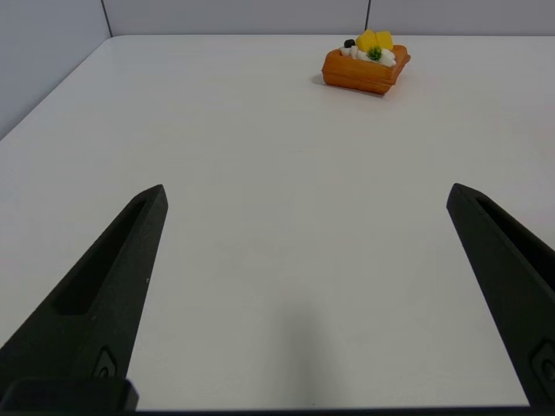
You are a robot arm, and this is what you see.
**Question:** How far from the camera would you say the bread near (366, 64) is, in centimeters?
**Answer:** 40.4 cm or so.

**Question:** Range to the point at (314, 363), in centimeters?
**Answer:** I'd estimate 18.8 cm.

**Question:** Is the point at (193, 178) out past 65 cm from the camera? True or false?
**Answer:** False.

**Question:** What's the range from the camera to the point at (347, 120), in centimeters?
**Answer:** About 37.8 cm.

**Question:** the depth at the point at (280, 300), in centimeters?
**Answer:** Close to 21.7 cm.

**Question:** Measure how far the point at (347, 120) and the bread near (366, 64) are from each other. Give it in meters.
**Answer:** I get 0.076 m.

